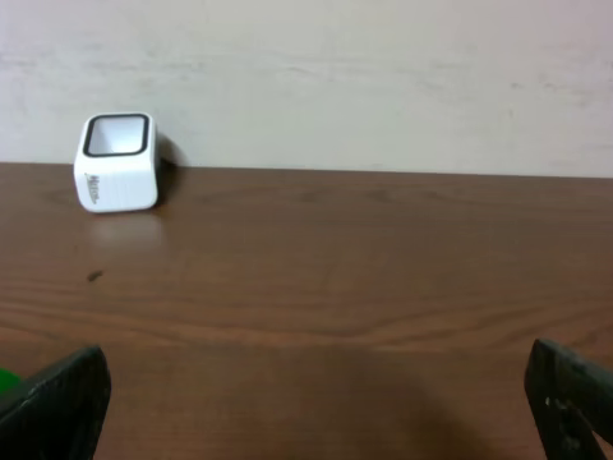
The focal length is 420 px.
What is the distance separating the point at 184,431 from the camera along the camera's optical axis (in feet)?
0.850

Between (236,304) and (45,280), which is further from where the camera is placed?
(45,280)

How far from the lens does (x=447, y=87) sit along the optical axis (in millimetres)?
552

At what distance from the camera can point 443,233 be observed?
466mm

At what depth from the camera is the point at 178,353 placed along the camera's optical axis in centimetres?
31.3

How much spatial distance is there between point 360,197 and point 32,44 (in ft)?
1.547

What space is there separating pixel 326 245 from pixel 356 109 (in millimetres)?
231

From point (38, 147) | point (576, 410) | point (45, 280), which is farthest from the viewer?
point (38, 147)

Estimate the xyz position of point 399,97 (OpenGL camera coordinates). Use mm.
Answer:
(126, 180, -562)

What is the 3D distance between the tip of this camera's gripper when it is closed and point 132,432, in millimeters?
217

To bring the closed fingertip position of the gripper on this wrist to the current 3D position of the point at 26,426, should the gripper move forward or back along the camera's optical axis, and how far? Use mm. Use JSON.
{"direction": "back", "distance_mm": 24}

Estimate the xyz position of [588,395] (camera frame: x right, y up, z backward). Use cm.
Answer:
(5.0, -2.9, -7.3)

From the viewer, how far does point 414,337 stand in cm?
32.8

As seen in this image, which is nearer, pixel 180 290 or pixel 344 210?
pixel 180 290

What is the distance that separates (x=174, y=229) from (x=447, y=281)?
296 mm

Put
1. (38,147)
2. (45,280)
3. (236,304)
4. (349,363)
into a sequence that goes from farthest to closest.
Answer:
(38,147) > (45,280) > (236,304) > (349,363)

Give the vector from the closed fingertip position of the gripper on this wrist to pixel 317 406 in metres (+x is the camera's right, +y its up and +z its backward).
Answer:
(0.007, -0.083, -0.180)

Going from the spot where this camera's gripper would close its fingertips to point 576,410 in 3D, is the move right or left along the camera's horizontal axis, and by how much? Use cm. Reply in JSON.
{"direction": "right", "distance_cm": 5.0}

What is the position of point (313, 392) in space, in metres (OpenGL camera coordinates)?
(0.005, -0.112, -0.284)

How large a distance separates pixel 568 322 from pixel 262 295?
0.861 ft

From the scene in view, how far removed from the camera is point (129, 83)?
0.561m

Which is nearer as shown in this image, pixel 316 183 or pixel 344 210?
pixel 344 210

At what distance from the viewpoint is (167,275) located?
395mm

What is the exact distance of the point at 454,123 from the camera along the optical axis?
0.578 m

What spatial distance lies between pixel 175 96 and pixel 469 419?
0.516 meters

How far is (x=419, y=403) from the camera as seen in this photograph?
0.278m

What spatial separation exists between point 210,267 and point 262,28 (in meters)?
0.316
